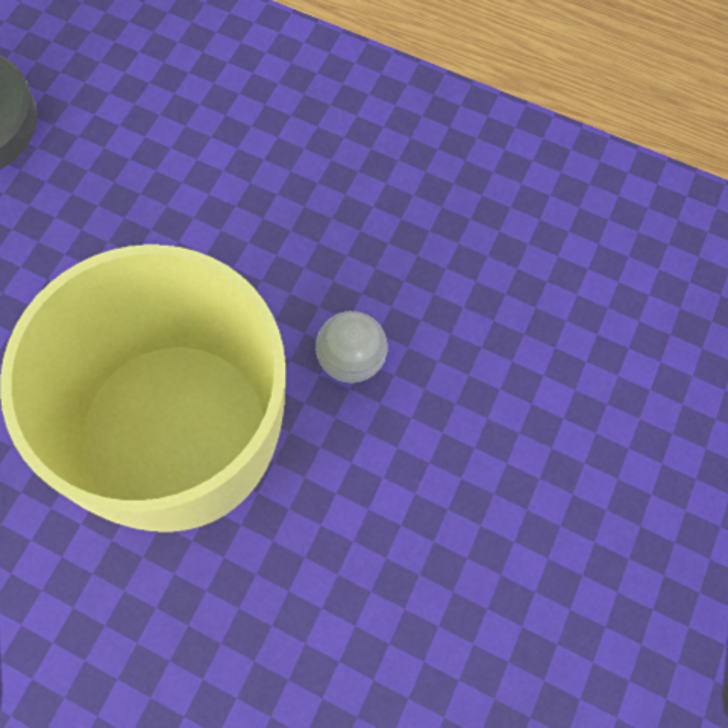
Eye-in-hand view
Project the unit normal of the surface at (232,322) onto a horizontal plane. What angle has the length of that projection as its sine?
86 deg
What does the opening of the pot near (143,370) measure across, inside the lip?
115 millimeters
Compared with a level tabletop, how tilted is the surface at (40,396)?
87 deg
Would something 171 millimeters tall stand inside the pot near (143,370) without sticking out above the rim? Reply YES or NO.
NO
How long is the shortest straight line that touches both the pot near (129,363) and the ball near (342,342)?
30 millimeters
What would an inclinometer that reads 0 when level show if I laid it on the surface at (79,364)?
84 deg
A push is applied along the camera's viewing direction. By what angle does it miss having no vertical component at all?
69 deg
